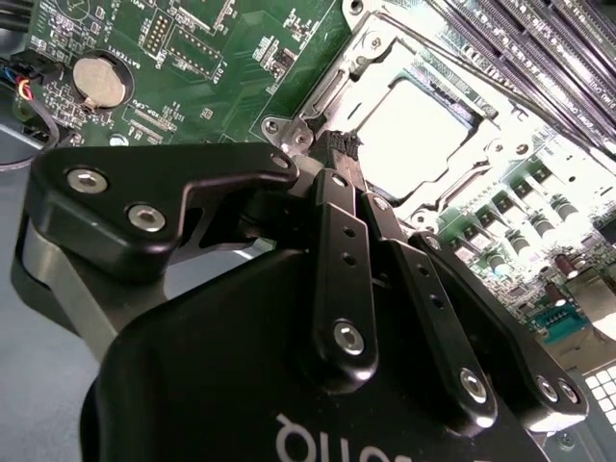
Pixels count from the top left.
**Which is farther from the spot the photo was taken from, the spot at pixel column 295, row 297 or the bright cpu at column 409, row 130?**
the bright cpu at column 409, row 130

**The spot at pixel column 99, row 69 is how far from the bright cpu at column 409, row 130? No need to be exact.**
12 cm

**Length of the straight line joining the spot at pixel column 577, row 372 and the cpu cover at column 409, row 72? No need to be exact.**
19 cm

**Which is at a greater distance from the camera, the cpu cover at column 409, row 72 or the spot at pixel column 583, row 437?**
the spot at pixel column 583, row 437

**Measured from the camera, is the spot at pixel column 577, row 372 farther than the spot at pixel column 291, row 28? (Y/N)**
Y

**For this photo, is the spot at pixel column 99, row 69 or the spot at pixel column 195, row 229 closer to the camera?**
the spot at pixel column 195, row 229

**For this image, determine the depth of the spot at pixel column 291, row 123. No need to be exact.**
16 cm

